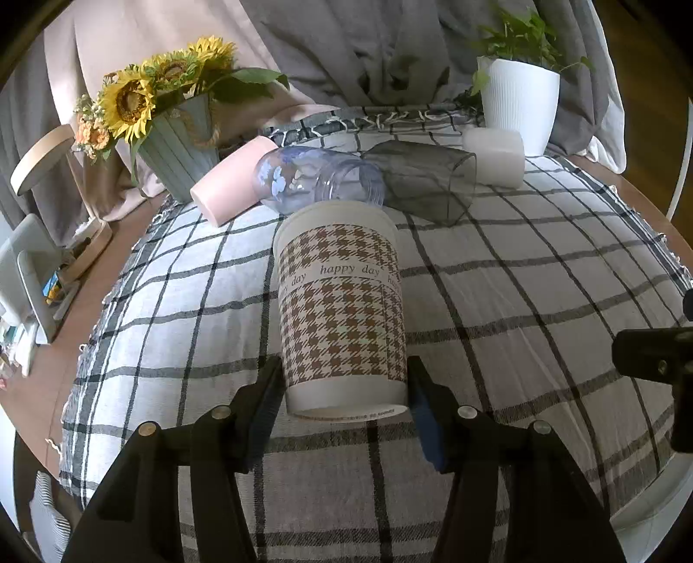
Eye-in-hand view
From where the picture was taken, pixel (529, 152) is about 30.0 cm away.
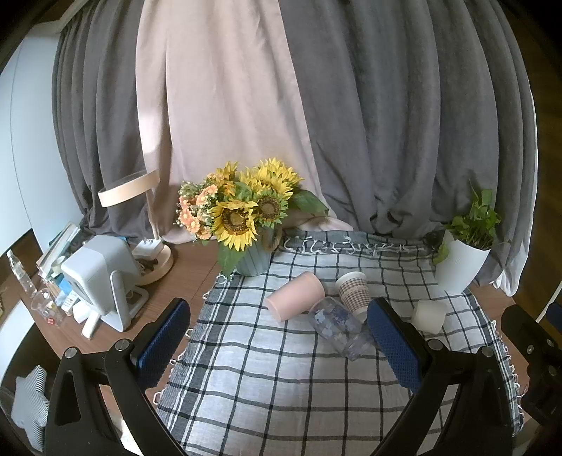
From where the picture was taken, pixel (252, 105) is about 45.0 cm away.
